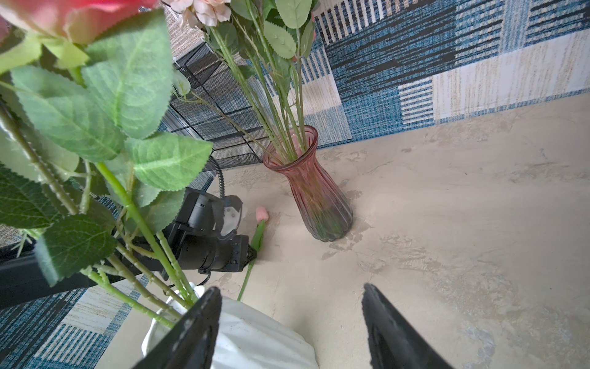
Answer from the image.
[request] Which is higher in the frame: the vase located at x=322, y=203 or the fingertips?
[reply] The vase located at x=322, y=203.
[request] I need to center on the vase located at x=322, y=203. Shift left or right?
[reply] Right.
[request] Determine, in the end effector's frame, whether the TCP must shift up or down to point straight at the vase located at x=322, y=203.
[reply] Down.
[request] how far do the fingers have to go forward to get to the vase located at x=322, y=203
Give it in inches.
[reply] Approximately 10.7 inches.
